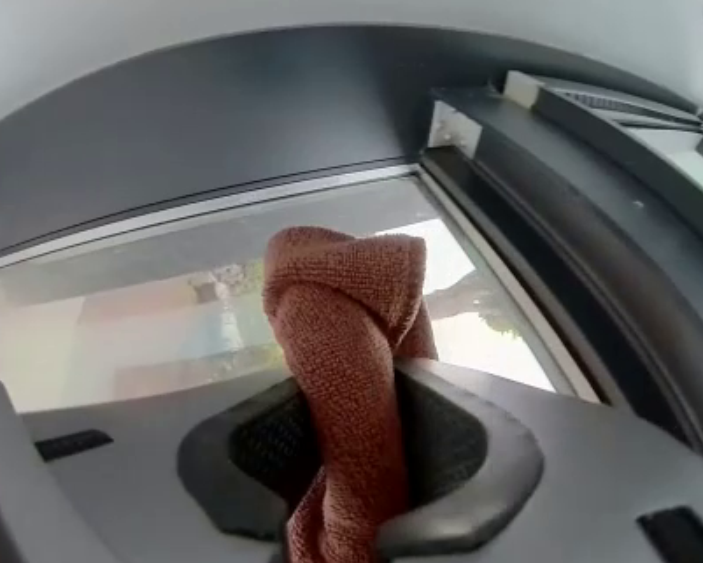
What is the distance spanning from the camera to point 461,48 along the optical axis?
0.509 ft

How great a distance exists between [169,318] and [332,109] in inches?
8.09

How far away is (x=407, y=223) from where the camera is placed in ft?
0.722

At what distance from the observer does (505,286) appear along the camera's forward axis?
0.545 feet

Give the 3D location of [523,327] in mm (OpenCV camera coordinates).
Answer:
(111, 34, 157)

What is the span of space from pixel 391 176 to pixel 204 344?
0.213m

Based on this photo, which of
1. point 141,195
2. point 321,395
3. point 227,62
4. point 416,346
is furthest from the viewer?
point 141,195

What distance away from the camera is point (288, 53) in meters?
0.141

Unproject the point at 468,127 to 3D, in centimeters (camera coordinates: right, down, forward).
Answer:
(10.2, -13.0, 19.0)

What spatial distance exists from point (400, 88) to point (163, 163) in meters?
0.203

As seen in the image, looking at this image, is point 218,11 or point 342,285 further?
point 218,11

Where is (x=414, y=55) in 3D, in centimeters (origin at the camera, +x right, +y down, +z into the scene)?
(4.9, -17.4, 15.6)

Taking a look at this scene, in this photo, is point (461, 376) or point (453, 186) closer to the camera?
point (461, 376)

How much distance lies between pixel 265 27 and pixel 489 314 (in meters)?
0.272

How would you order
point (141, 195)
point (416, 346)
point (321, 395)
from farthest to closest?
point (141, 195) → point (416, 346) → point (321, 395)

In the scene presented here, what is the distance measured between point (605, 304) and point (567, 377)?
0.048 m

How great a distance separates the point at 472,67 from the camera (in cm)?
16.9

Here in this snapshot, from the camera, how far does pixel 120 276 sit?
19.8 centimetres

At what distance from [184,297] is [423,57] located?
0.886ft

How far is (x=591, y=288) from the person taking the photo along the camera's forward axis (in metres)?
0.128

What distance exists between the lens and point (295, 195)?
226 millimetres

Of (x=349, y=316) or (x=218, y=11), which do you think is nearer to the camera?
(x=349, y=316)

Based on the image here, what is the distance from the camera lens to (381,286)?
0.315ft
